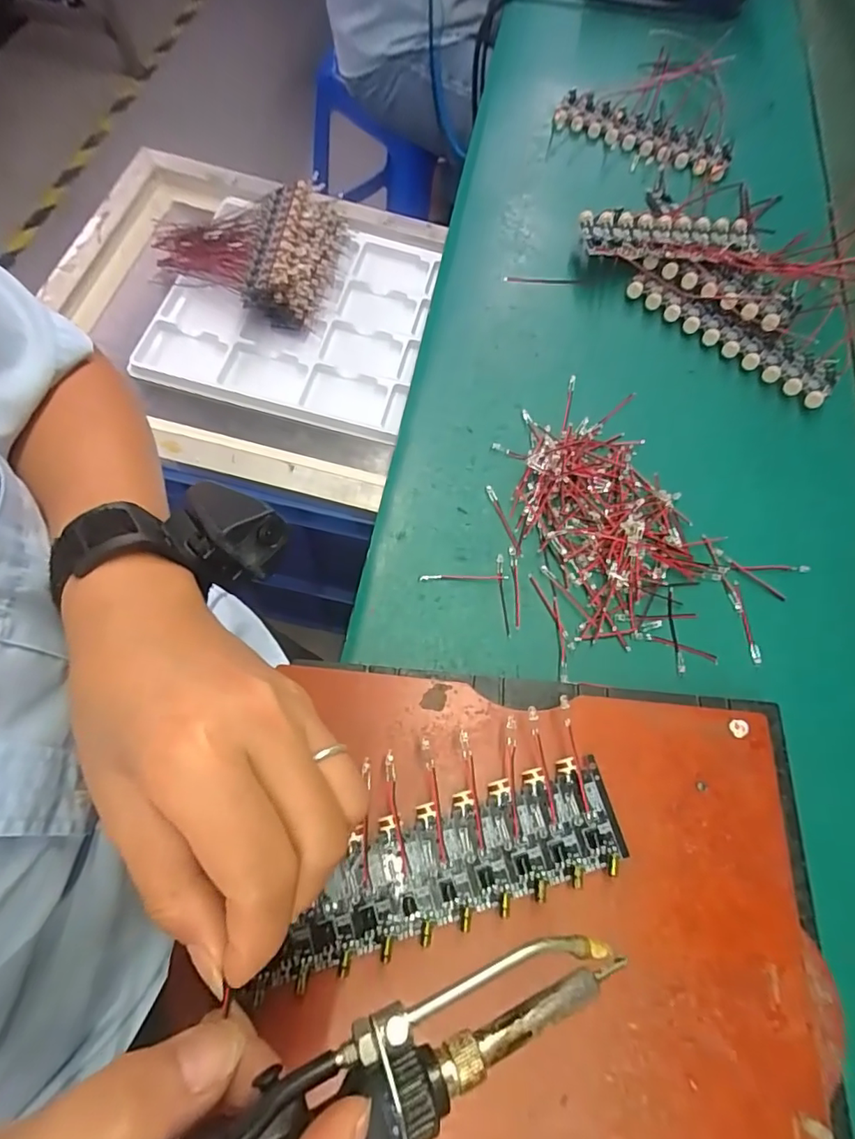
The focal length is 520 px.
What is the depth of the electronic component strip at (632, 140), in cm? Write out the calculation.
Edges: (553, 114), (732, 159)
Actual size ≈ 15.9 cm
Size in the image = √((732 − 553)² + (159 − 114)²) = 185 px
Depth = focal length × actual size ÷ size in the image = 520 × 15.9 ÷ 185 = 44.7 cm
